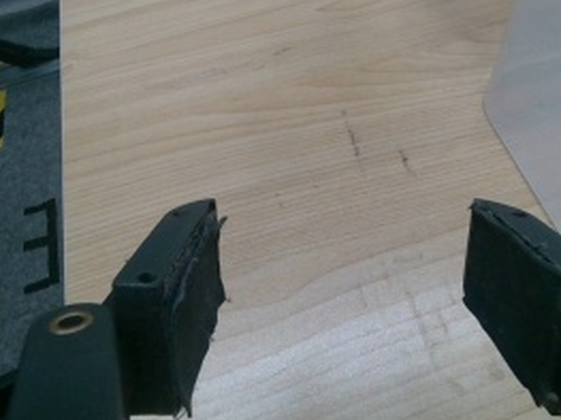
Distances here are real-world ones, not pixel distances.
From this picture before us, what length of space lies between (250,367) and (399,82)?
0.16 metres

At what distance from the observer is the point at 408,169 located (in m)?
0.22

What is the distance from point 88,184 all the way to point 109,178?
1.1 cm

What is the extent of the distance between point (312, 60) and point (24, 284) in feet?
2.78

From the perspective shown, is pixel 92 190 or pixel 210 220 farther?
pixel 92 190

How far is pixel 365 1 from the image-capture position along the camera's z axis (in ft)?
0.91

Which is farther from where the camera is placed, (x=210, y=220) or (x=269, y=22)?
(x=269, y=22)

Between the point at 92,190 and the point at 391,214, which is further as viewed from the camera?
the point at 92,190

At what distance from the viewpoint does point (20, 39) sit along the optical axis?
4.075 feet

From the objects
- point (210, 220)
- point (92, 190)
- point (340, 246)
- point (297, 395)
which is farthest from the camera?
point (92, 190)

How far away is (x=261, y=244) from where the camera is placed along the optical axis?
0.700 ft

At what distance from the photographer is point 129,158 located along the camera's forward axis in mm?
247

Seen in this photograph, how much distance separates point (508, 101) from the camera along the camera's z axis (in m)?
0.21

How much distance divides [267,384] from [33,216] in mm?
935

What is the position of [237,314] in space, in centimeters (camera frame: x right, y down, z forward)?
(-1.8, 4.5, 19.9)

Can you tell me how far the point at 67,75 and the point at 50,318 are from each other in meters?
0.25

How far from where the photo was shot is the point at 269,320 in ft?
0.64

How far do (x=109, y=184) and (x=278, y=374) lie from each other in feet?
0.43

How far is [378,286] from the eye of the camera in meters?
0.20

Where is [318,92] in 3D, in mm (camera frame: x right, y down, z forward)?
(21, -64, 250)

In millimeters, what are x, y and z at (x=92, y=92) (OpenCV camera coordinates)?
(-109, -69, 273)

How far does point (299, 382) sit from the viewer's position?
0.599 ft

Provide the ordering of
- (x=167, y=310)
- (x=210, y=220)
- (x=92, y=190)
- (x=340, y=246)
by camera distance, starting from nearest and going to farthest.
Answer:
(x=167, y=310), (x=210, y=220), (x=340, y=246), (x=92, y=190)
